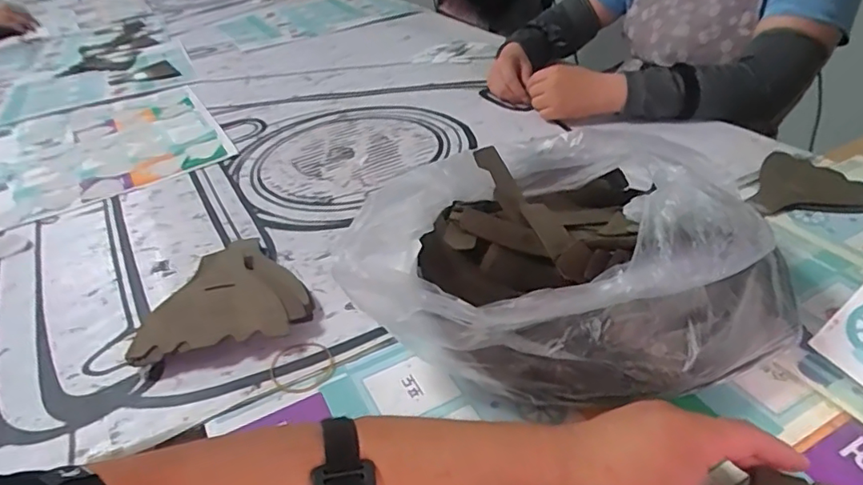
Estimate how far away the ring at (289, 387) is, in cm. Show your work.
Opposite edges: (269, 366), (336, 366)
Physical size ≈ 6.0 cm
Size in the image = 336 − 269 = 67 px
Focal length ≈ 550 px
Depth = focal length × physical size / size in the image = 550 × 6.0 / 67 = 49.3 cm
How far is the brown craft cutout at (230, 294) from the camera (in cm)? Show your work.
Opposite edges: (126, 352), (313, 310)
Physical size ≈ 19.7 cm
Size in the image = √((313 − 126)² + (352 − 310)²) = 192 px
Depth = focal length × physical size / size in the image = 550 × 19.7 / 192 = 56.4 cm
